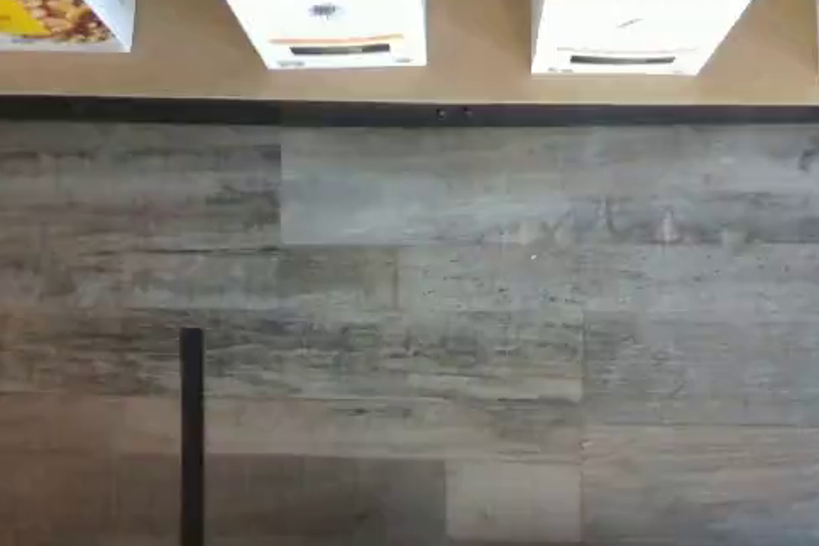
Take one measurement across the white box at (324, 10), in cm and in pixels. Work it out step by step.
True size: about 12.3 cm
Edge pixels: (232, 10), (425, 10)
Size in the image = 425 - 232 = 193 px
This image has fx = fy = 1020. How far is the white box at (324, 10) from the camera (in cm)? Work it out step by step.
Distance from the camera = focal length * true size / size in the image = 1020 * 12.3 / 193 = 65.0 cm
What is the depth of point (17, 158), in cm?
85.7
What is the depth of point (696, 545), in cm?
80.4
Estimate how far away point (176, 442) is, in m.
0.84
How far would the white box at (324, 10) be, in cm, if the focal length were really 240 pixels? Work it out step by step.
Distance from the camera = focal length * true size / size in the image = 240 * 12.3 / 193 = 15.3 cm
